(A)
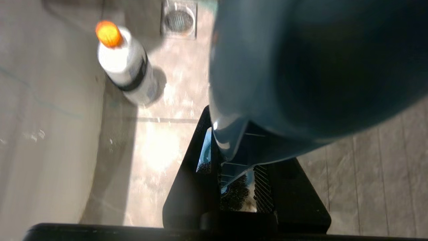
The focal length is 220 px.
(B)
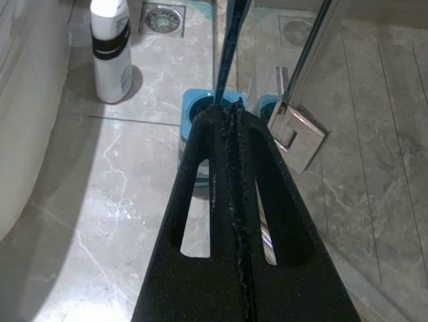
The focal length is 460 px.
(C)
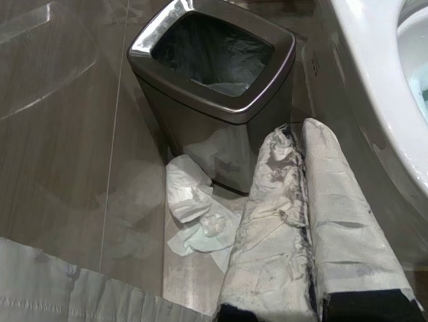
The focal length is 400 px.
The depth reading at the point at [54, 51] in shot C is 0.468 m.
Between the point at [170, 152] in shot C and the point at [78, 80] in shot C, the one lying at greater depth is the point at [170, 152] in shot C.
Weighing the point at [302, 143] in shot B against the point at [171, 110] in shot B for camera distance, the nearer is the point at [302, 143] in shot B.
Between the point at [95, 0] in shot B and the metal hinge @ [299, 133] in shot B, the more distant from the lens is the point at [95, 0] in shot B.
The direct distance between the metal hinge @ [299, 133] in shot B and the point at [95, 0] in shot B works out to 0.404 m.
